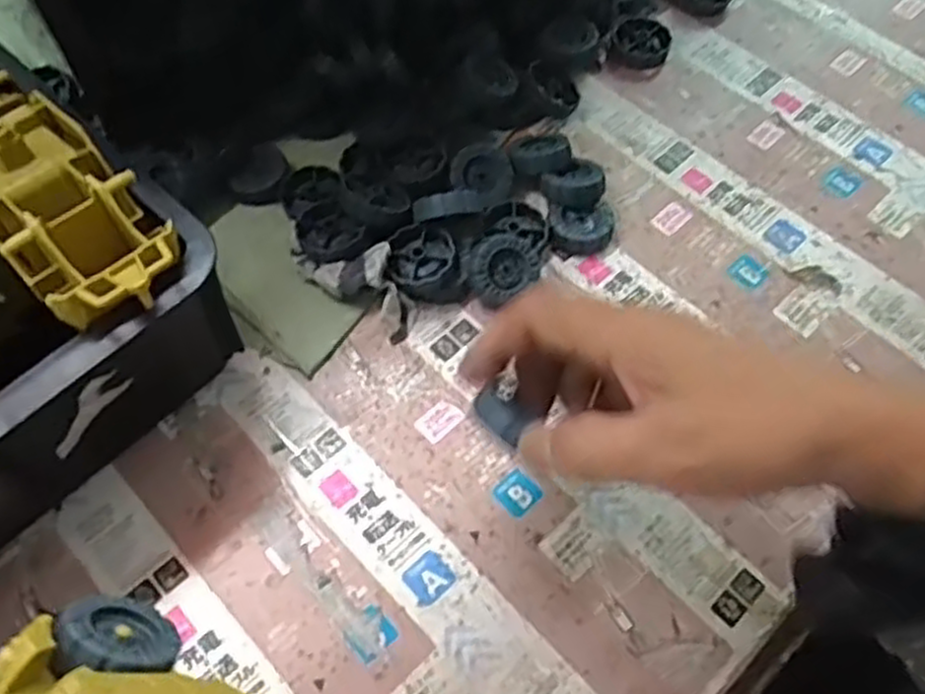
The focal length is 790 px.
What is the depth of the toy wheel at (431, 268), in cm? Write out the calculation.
Opposite edges: (385, 275), (464, 275)
Real size ≈ 4.4 cm
Size in pixels = 464 - 385 = 79 px
Depth = focal length · real size / size in pixels = 790 · 4.4 / 79 = 44.0 cm
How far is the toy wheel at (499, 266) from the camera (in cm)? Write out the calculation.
Opposite edges: (474, 295), (536, 251)
Real size ≈ 4.2 cm
Size in pixels = √((536 - 474)² + (295 - 251)²) = 76 px
Depth = focal length · real size / size in pixels = 790 · 4.2 / 76 = 43.7 cm
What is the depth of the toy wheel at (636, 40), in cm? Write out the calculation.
Opposite edges: (609, 43), (671, 43)
Real size ≈ 4.2 cm
Size in pixels = 671 - 609 = 62 px
Depth = focal length · real size / size in pixels = 790 · 4.2 / 62 = 53.5 cm
